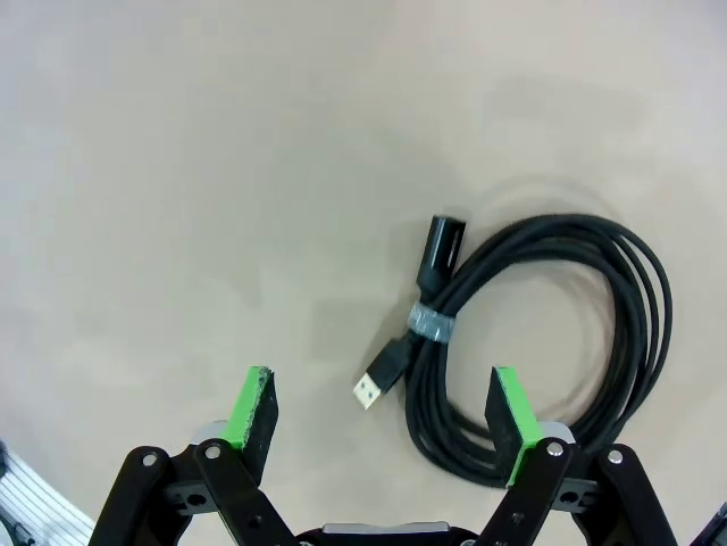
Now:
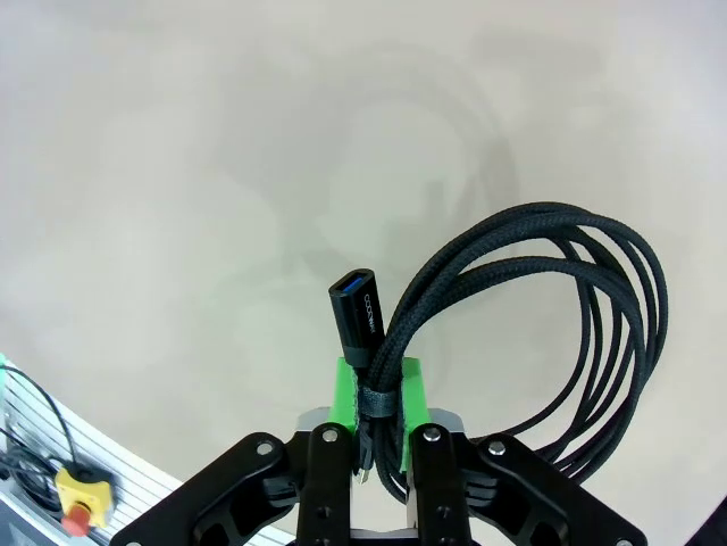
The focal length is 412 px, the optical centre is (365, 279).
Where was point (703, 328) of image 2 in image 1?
[596, 313]
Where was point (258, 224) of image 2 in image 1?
[20, 153]
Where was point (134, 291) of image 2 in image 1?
out of view
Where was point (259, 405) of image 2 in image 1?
[16, 343]
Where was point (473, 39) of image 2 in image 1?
out of view
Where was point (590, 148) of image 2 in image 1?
[355, 34]
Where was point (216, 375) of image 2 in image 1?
out of view
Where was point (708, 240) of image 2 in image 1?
[591, 171]
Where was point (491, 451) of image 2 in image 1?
on the gripper
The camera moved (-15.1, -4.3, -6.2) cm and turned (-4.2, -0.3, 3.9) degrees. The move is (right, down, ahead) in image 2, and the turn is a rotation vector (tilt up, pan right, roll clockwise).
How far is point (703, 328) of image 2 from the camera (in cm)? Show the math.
Same point in image 1: (596, 313)
Lens distortion: too large to triangulate
Depth ≈ 24.4 cm
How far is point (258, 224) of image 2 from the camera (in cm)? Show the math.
Same point in image 1: (20, 153)
Lens distortion: too large to triangulate
Depth ≈ 23.5 cm
